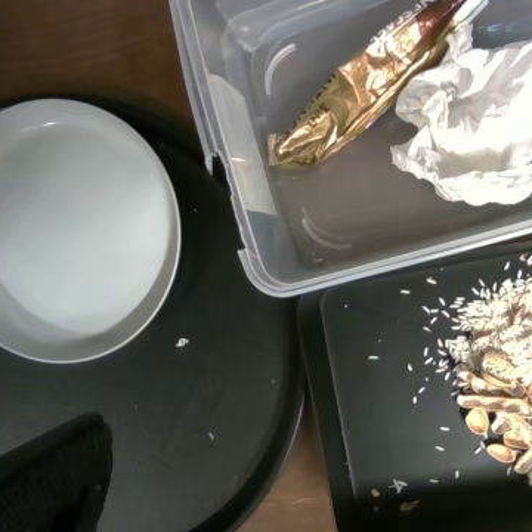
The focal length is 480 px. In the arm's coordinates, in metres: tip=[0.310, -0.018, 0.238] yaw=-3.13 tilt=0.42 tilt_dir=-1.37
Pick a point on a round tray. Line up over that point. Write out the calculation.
Round tray: at (197, 401)
Going straight down, the gripper lands at: (367, 310)
Error right in the image: about -0.125 m
Error up in the image: about -0.070 m
Image right, in the arm's axes = (cos(yaw), sin(yaw)) = (cos(-3.13), sin(-3.13)) = (-1.000, -0.012)
Image up, in the arm's axes = (-sin(yaw), cos(yaw)) = (0.012, -1.000)
Move = error right * image right + error up * image up = -0.125 * (-1.000, -0.012) + (-0.070) * (0.012, -1.000) = (0.124, 0.072) m
Target = tip + move = (0.310, -0.018) + (0.124, 0.072) = (0.434, 0.054) m
Distance to move = sqrt(0.124^2 + 0.072^2) = 0.143 m
Lined up before the move (within 0.02 m)? 0.143 >= 0.02, so no
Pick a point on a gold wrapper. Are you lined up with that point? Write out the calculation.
Gold wrapper: at (407, 49)
Going straight down, the gripper lands at: (367, 310)
Error right in the image: about 0.026 m
Error up in the image: about 0.169 m
Image right, in the arm's axes = (cos(yaw), sin(yaw)) = (cos(-3.13), sin(-3.13)) = (-1.000, -0.012)
Image up, in the arm's axes = (-sin(yaw), cos(yaw)) = (0.012, -1.000)
Move = error right * image right + error up * image up = 0.026 * (-1.000, -0.012) + 0.169 * (0.012, -1.000) = (-0.024, -0.169) m
Target = tip + move = (0.310, -0.018) + (-0.024, -0.169) = (0.286, -0.187) m
Distance to move = sqrt((-0.024)^2 + (-0.169)^2) = 0.171 m
Lined up (within 0.02 m)? 0.171 >= 0.02, so no
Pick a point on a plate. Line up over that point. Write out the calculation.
Plate: at (59, 212)
Going straight down, the gripper lands at: (367, 310)
Error right in the image: about -0.228 m
Error up in the image: about 0.071 m
Image right, in the arm's axes = (cos(yaw), sin(yaw)) = (cos(-3.13), sin(-3.13)) = (-1.000, -0.012)
Image up, in the arm's axes = (-sin(yaw), cos(yaw)) = (0.012, -1.000)
Move = error right * image right + error up * image up = -0.228 * (-1.000, -0.012) + 0.071 * (0.012, -1.000) = (0.229, -0.068) m
Target = tip + move = (0.310, -0.018) + (0.229, -0.068) = (0.539, -0.086) m
Distance to move = sqrt(0.229^2 + (-0.068)^2) = 0.239 m
Lined up before the move (within 0.02 m)? 0.239 >= 0.02, so no
